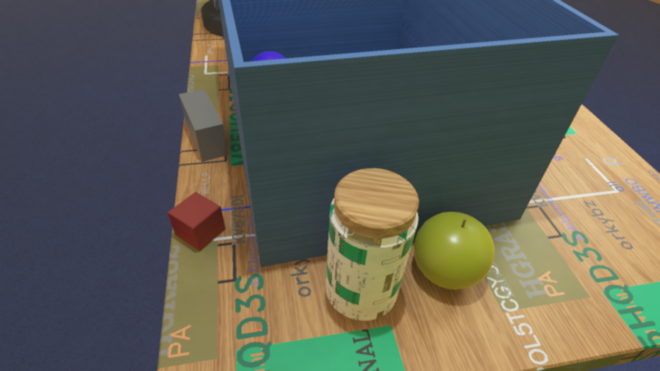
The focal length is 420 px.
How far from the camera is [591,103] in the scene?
2006 mm

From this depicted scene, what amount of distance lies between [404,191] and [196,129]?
11.54 inches

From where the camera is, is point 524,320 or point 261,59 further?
point 261,59

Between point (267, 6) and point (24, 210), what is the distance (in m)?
1.24

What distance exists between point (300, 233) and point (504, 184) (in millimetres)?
215

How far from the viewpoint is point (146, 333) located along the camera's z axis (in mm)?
1091

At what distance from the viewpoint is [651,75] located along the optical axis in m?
2.24

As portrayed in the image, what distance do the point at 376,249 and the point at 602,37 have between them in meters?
0.24

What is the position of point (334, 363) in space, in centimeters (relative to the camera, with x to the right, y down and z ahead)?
(0.3, 15.1, 35.3)

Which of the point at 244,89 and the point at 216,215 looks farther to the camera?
the point at 216,215

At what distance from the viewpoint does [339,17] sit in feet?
2.21

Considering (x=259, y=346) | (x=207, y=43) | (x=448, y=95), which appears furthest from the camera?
(x=207, y=43)

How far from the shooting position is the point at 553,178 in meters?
0.54

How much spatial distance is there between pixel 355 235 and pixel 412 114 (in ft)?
0.36

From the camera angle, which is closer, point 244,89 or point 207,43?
point 244,89

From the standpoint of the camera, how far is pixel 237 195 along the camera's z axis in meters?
0.49

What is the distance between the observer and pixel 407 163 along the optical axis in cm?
37.0

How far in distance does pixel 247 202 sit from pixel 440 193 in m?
0.22

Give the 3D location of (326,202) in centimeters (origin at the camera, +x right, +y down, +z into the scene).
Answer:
(-0.3, 1.6, 37.9)

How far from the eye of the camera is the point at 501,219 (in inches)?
18.60

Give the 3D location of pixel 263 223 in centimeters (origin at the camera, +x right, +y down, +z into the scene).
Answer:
(-6.0, 3.4, 37.6)

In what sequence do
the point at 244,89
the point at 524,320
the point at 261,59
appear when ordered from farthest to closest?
the point at 261,59, the point at 524,320, the point at 244,89

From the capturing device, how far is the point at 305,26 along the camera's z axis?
669 millimetres
